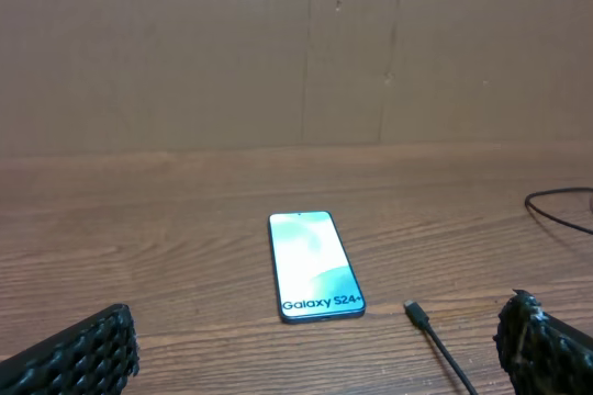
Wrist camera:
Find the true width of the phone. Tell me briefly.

To grasp the phone, the gripper must open about 7.3 cm.

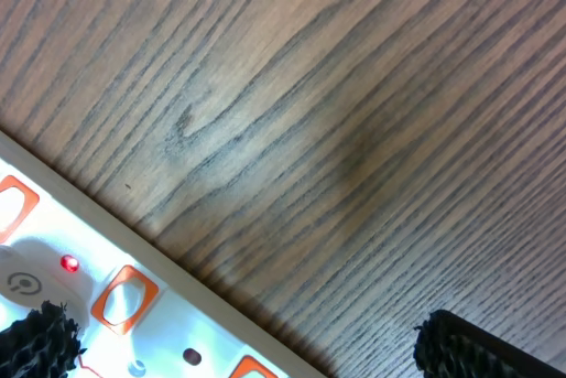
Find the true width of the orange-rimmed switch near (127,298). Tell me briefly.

To grasp the orange-rimmed switch near (127,298), the gripper must open about 2.1 cm.

